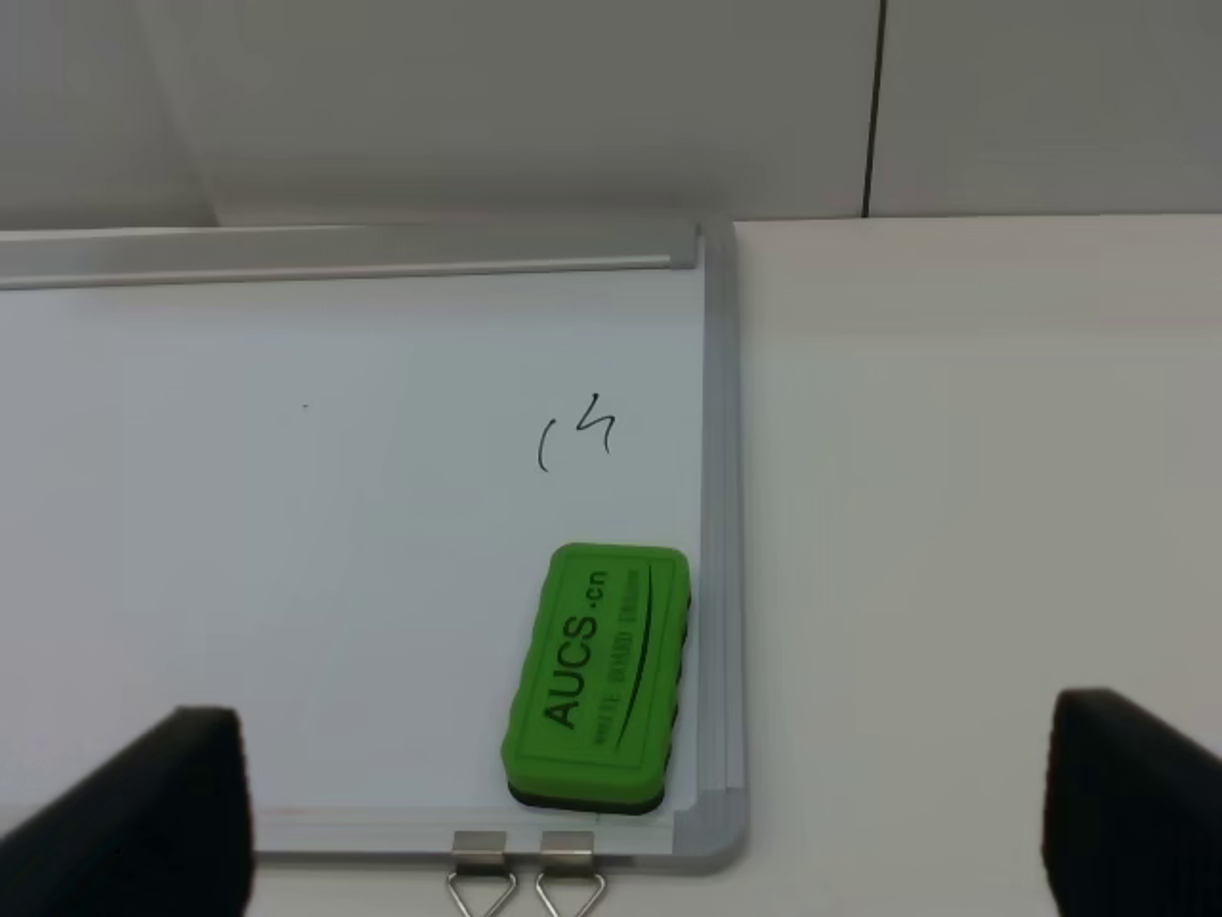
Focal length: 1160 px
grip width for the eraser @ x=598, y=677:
5.7 centimetres
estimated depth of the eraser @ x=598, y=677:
41.9 centimetres
